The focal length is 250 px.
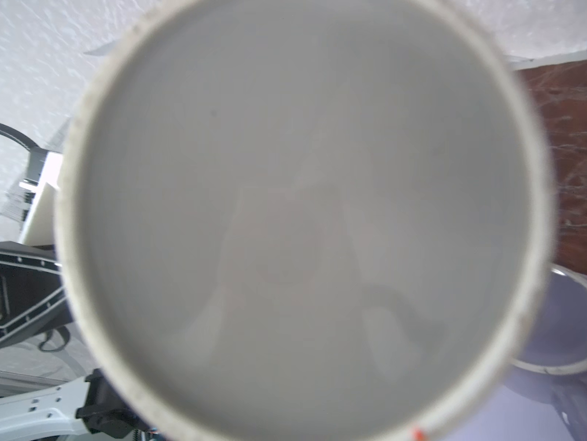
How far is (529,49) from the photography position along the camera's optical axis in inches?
15.88

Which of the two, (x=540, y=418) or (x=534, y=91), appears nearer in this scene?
(x=540, y=418)

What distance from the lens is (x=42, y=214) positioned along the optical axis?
0.622 feet

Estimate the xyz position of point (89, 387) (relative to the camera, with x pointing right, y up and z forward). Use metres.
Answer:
(-0.320, -0.244, 0.355)

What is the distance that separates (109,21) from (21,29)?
15.2 cm

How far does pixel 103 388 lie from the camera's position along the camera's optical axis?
1.172 feet

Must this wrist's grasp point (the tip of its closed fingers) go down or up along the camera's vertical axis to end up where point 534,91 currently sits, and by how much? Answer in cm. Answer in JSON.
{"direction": "up", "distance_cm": 21.2}

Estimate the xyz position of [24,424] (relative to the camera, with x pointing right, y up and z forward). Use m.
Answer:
(-0.380, -0.269, 0.311)

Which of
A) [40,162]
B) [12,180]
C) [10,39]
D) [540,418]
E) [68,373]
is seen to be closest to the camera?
[40,162]

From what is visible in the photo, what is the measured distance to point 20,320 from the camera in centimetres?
14.5

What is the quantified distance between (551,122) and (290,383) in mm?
439

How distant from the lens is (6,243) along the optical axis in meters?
0.154

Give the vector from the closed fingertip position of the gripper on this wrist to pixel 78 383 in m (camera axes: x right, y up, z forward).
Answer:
(-0.330, -0.190, 0.264)

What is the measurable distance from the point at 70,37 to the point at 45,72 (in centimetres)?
8.4

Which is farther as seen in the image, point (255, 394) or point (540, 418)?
point (540, 418)

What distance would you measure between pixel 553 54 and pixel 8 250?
0.649 meters

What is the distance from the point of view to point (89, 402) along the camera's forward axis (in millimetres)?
342

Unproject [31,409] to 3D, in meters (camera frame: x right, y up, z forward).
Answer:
(-0.383, -0.258, 0.323)

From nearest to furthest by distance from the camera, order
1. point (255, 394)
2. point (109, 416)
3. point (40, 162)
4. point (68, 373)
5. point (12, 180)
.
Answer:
point (255, 394)
point (40, 162)
point (109, 416)
point (12, 180)
point (68, 373)

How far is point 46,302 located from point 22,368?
0.707 m

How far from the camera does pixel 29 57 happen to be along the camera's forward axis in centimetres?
43.5

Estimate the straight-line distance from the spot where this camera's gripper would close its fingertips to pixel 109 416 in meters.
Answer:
0.429

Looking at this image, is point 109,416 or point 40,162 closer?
point 40,162

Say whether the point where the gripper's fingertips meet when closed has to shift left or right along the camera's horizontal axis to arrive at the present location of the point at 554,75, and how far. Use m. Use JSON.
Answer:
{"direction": "right", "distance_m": 0.346}

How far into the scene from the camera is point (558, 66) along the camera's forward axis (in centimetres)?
36.2

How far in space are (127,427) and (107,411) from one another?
49 millimetres

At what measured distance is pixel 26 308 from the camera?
0.150m
